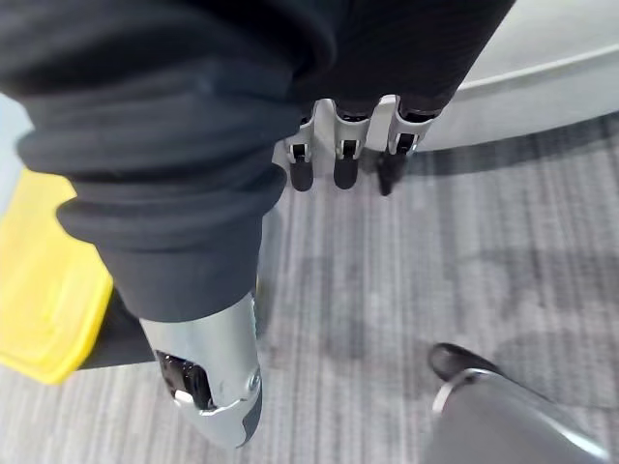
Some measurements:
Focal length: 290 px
Q1. Using depth, how far is the point at [371, 420] from the point at [388, 221], in cm?
A1. 38.9 centimetres.

Q2. What's the depth to the point at [604, 405], in cm?
A2. 41.9 centimetres.

Q3. Relative to the camera, is the point at [536, 65] nearer than the point at [369, 336]?
A3. Yes.

Q4. Compare the depth of the point at [98, 337] and the point at [60, 38]; which is closer to the camera?
A4. The point at [60, 38].

Q5. The point at [371, 420] and the point at [388, 221]: which one is nearer to the camera?
A5. The point at [371, 420].

Q6. Report the point-to-point distance between the point at [536, 65] and the point at [604, 405]. In cm, please.
A6. 48.6 centimetres.

Q7. Distance, the point at [369, 336] to the point at [60, 38], in cm?
A7. 61.1 centimetres.

